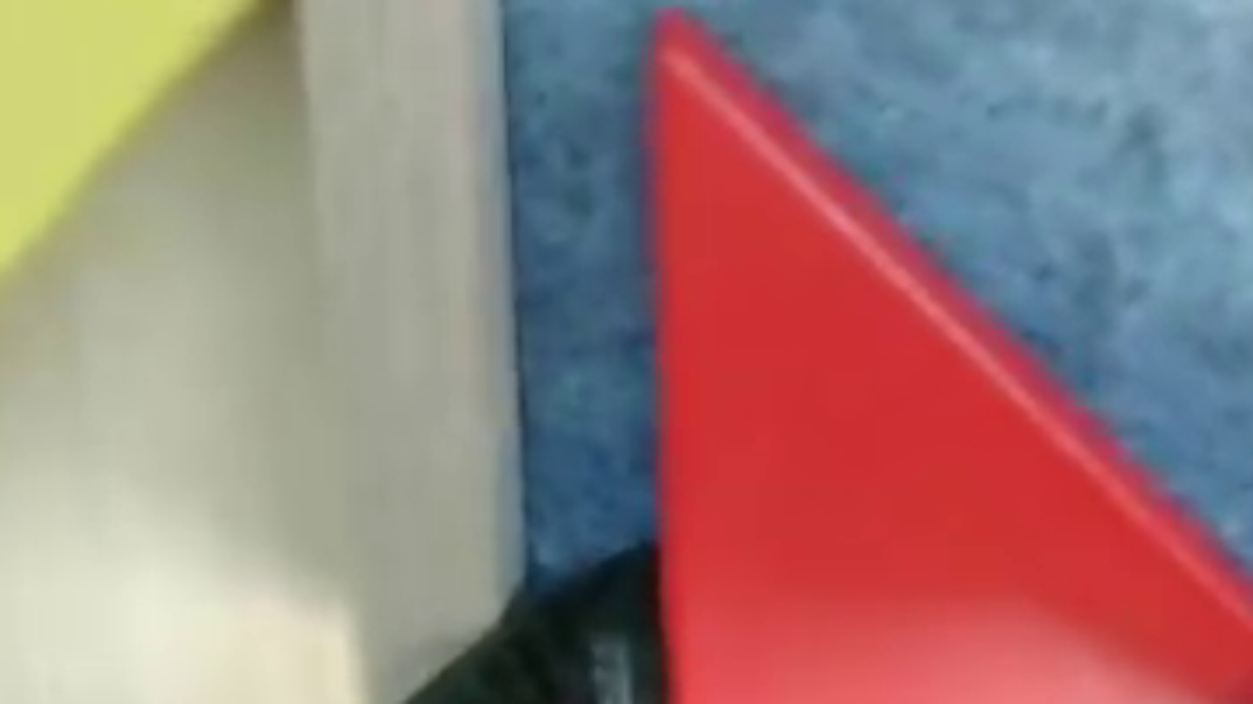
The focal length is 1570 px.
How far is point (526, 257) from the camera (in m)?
0.107
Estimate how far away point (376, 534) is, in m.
0.106
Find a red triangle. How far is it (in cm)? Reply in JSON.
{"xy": [974, 681], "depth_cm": 10.9}
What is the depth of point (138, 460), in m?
0.112
